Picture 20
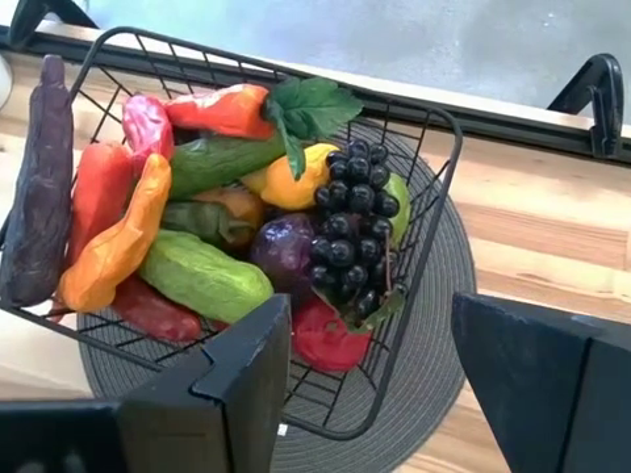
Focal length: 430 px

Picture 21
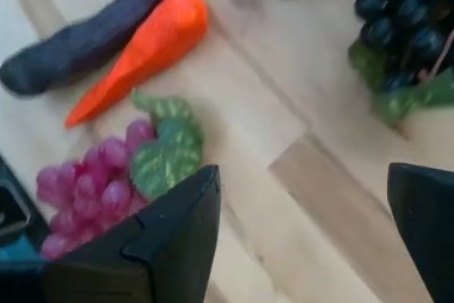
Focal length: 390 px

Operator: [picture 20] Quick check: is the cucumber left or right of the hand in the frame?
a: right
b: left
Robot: b
